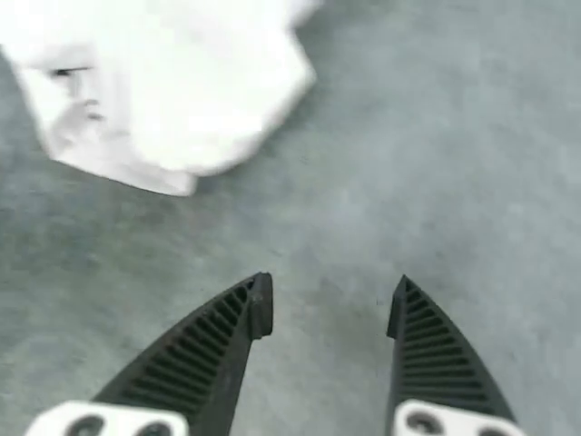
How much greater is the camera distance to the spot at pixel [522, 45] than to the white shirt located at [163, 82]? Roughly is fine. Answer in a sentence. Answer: From the camera, the spot at pixel [522, 45] is more distant than the white shirt located at [163, 82] by 8 cm.
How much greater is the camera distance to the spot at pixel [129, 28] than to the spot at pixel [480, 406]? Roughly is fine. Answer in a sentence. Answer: From the camera, the spot at pixel [129, 28] is more distant than the spot at pixel [480, 406] by 7 cm.
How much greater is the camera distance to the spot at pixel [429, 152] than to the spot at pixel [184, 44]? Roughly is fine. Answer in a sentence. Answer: From the camera, the spot at pixel [429, 152] is more distant than the spot at pixel [184, 44] by 7 cm.
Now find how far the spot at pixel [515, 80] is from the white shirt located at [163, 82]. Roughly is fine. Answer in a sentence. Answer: Taking depth into account, the white shirt located at [163, 82] and the spot at pixel [515, 80] are 19 cm apart.
